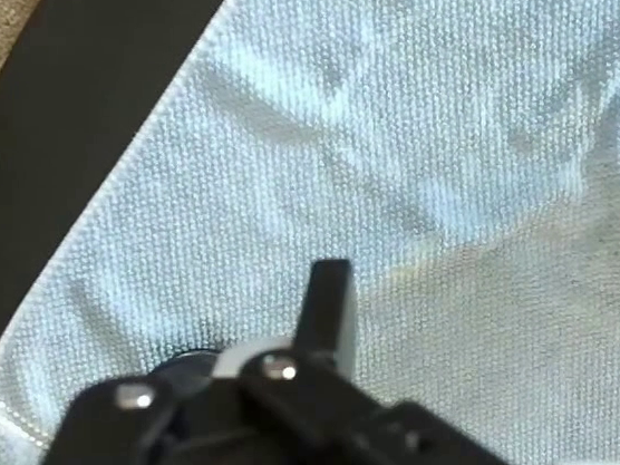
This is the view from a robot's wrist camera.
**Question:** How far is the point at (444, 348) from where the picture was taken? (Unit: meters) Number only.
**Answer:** 0.533

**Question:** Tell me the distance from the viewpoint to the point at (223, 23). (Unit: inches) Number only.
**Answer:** 19.1

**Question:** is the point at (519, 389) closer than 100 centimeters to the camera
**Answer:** Yes

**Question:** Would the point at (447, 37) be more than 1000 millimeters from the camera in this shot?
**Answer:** No

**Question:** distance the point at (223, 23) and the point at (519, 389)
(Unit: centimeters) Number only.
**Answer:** 30.1

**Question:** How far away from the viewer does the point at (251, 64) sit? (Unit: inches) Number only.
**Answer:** 19.3

